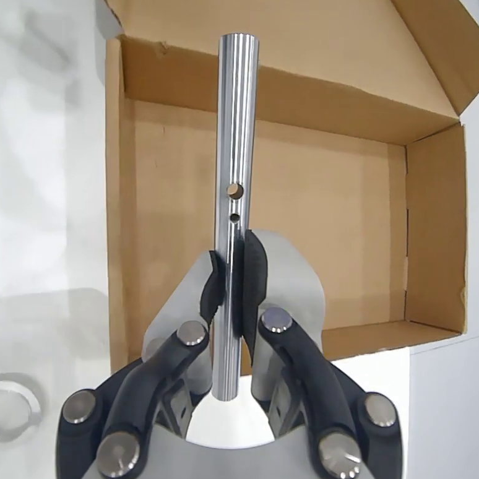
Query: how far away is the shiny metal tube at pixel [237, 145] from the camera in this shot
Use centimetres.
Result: Around 10.4 cm.
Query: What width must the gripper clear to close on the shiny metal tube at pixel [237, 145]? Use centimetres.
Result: About 1.2 cm across.
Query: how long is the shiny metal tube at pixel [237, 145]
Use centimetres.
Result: It comes to about 14.7 cm.
